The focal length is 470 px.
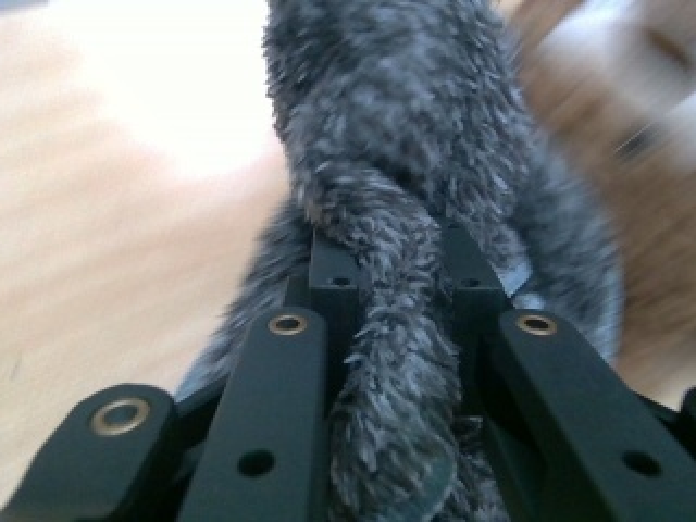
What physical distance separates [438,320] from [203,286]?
0.507 ft

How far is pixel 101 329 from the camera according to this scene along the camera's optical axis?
205 mm

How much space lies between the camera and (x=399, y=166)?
0.343ft

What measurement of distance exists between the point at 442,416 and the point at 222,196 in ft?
0.641

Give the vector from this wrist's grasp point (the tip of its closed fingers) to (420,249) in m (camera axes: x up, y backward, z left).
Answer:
(-0.002, 0.012, -0.008)

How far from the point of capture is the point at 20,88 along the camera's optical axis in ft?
0.964

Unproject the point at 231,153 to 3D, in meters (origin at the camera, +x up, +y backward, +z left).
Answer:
(0.060, -0.265, 0.065)

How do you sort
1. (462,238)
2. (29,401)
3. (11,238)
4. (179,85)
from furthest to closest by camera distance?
(179,85) → (11,238) → (29,401) → (462,238)

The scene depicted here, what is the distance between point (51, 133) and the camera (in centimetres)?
27.2

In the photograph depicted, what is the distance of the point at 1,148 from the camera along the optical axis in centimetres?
26.4

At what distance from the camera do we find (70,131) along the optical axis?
27.3 centimetres

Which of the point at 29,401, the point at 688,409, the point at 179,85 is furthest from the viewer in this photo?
the point at 179,85

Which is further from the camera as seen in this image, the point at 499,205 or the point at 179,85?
the point at 179,85

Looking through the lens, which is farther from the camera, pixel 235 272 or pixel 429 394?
pixel 235 272

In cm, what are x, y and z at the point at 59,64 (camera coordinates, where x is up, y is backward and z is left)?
(12.8, -30.8, 18.7)

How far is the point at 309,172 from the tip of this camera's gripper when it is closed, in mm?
22

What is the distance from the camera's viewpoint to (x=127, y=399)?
2.53 inches

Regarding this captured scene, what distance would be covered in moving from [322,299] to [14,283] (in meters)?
0.198

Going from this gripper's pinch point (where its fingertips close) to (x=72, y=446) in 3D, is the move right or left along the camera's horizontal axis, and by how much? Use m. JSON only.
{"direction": "left", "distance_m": 0.039}

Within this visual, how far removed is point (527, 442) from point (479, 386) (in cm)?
1.6

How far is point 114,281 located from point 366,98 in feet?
0.543

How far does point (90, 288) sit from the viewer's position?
0.216 m

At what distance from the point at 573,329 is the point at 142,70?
31.5 centimetres

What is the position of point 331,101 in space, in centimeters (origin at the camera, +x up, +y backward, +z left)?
(3.6, -10.8, 0.4)

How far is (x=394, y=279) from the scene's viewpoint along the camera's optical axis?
3.61 inches

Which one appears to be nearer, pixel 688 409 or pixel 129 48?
pixel 688 409

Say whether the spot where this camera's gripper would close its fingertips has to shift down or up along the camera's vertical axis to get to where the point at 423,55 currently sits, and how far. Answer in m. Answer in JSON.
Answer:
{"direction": "up", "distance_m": 0.041}
